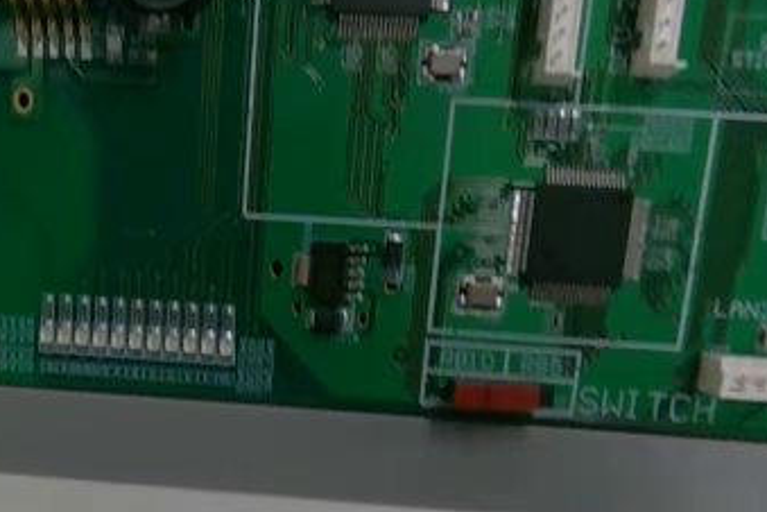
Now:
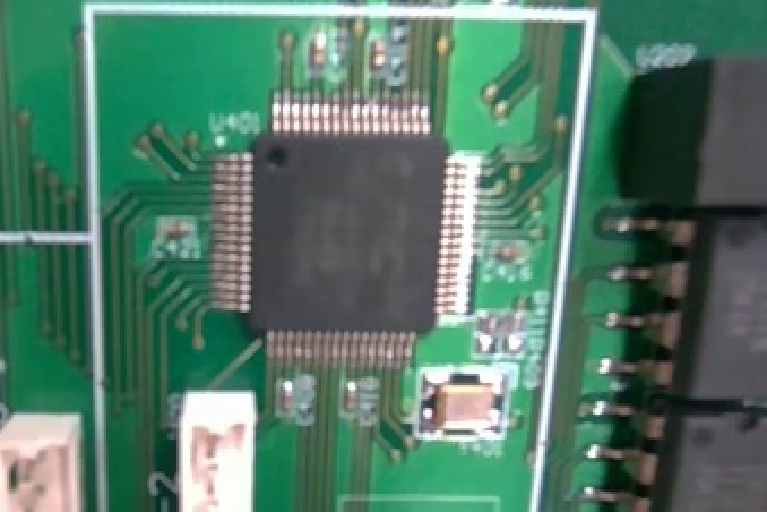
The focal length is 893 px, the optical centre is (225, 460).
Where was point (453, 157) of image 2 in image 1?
out of view
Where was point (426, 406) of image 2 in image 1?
out of view
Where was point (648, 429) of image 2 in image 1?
out of view
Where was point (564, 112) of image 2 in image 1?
out of view
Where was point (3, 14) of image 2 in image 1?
out of view
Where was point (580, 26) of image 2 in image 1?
out of view
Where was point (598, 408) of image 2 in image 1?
out of view
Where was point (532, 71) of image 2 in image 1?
out of view
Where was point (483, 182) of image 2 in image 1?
out of view
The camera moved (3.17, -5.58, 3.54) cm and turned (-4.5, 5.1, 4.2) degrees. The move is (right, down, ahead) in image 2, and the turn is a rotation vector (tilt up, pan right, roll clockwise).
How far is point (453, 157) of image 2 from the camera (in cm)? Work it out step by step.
In image 1: out of view, so can't triangulate
Depth by eye ≈ 4.5 cm
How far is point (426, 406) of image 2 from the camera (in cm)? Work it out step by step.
In image 1: out of view, so can't triangulate
Depth by eye ≈ 5.0 cm
